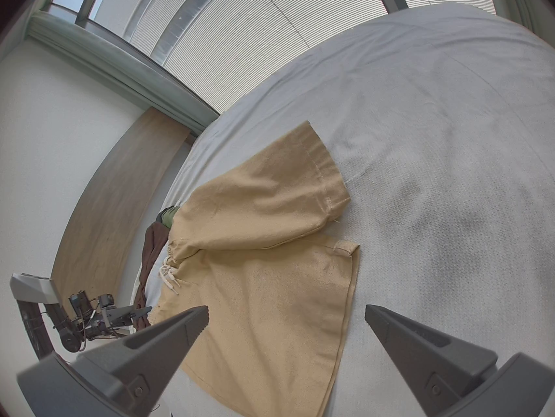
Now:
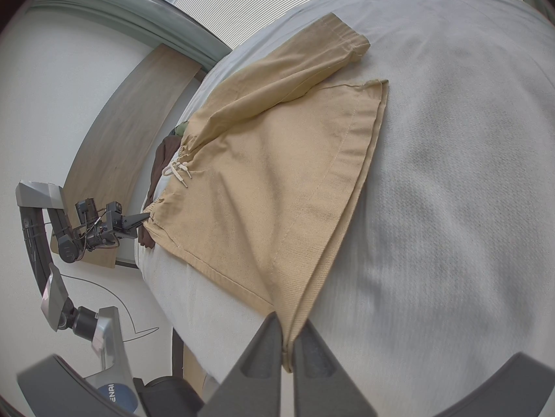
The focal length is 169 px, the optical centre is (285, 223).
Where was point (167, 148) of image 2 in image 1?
[156, 236]
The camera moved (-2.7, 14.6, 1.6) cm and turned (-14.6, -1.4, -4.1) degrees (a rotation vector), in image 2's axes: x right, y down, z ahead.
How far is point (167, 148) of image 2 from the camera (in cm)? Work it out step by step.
In image 1: (156, 236)
Lens distortion: too large to triangulate
Depth by eye ≈ 48.6 cm
